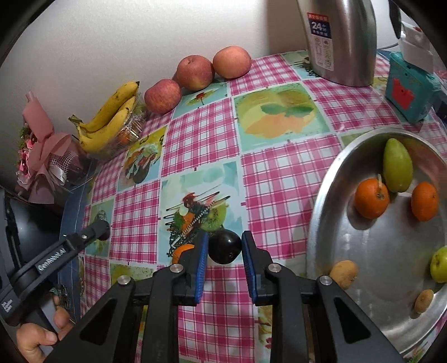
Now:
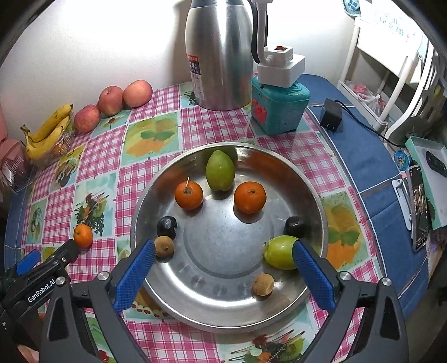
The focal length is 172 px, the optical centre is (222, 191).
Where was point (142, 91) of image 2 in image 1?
[241, 57]
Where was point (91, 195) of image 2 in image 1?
[193, 195]
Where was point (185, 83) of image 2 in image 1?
[288, 53]
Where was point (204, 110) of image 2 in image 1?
[332, 83]
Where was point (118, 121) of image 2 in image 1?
[212, 95]
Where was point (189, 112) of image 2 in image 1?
[316, 84]
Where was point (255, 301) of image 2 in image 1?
[410, 320]
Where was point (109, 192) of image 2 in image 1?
[230, 191]
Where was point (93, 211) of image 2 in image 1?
[202, 221]
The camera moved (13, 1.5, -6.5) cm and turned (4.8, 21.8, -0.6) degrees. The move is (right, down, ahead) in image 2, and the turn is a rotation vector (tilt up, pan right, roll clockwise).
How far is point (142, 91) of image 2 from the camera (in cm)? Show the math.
Match in image 1: (241, 57)
Lens distortion: too large to triangulate
Estimated depth ≈ 31.7 cm
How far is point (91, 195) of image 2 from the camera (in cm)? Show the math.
Match in image 1: (193, 195)
Lens distortion: too large to triangulate
Estimated depth ≈ 24.8 cm
